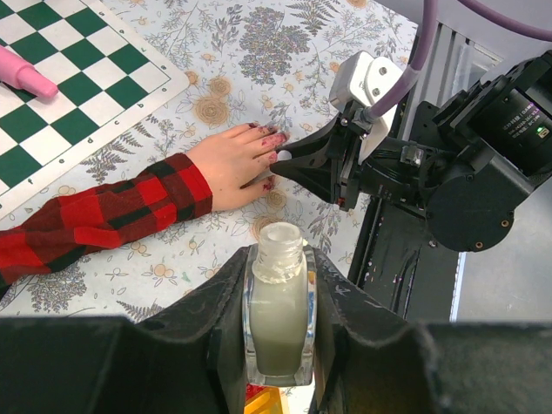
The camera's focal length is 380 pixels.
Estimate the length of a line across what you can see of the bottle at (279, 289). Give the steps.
Actual size ≈ 5.1 cm
Opposite edges: (279, 222), (279, 385)
Size in the image = 385 - 222 = 163 px
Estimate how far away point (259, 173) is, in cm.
43.8
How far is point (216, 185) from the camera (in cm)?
40.2
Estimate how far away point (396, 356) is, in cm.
4.2
